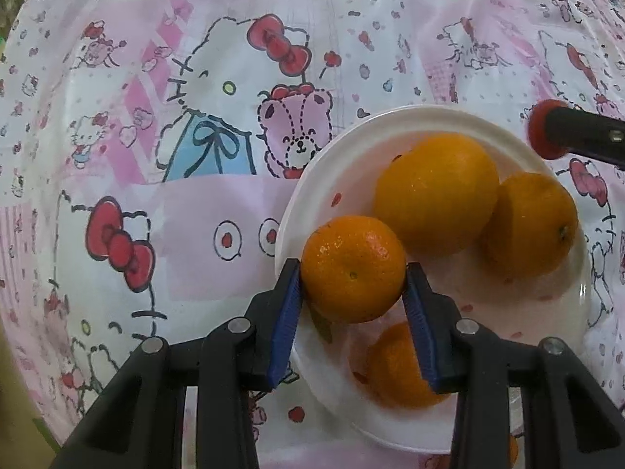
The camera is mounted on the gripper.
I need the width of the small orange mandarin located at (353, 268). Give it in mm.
~39 mm
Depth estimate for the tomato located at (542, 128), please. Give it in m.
~0.126 m
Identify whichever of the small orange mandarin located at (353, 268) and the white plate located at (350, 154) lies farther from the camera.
the white plate
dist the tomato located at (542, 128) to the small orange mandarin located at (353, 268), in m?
~0.114 m
